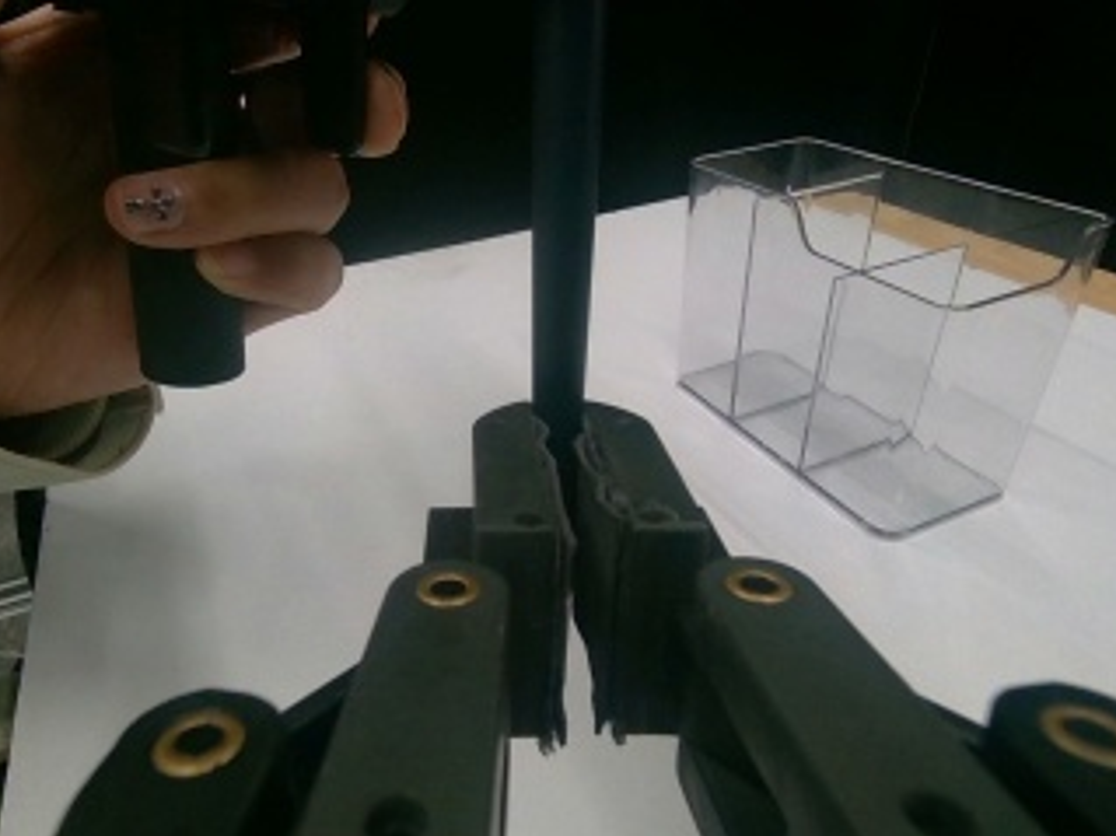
1. In the real world, how wide is the organizer?
13 cm
2. Depth-wise, which is further back, the table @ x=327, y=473 or the organizer?
The table
